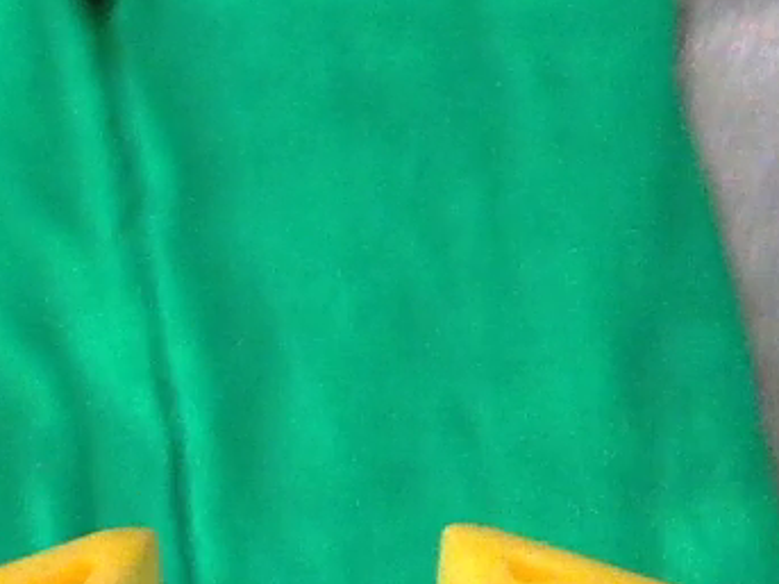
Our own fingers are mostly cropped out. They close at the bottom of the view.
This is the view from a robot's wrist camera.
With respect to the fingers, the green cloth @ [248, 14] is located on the left.
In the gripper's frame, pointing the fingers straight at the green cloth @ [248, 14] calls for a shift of 0.01 m left and 0.03 m up.
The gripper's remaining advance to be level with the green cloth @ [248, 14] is 0.12 m.
